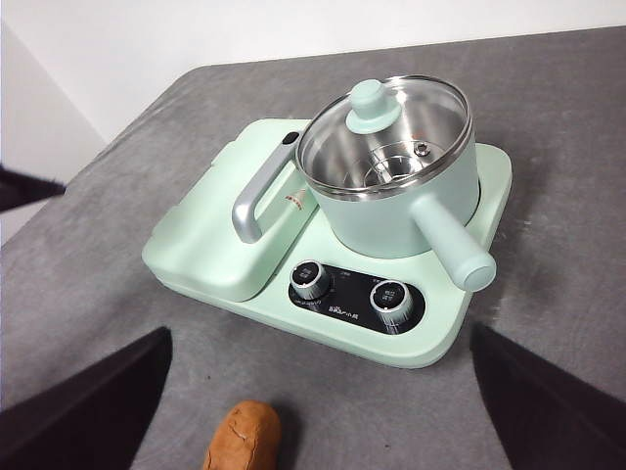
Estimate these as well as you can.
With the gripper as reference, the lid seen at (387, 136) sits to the right.
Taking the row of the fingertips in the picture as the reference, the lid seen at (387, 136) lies above it.
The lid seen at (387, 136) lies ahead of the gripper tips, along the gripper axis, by 0.273 metres.
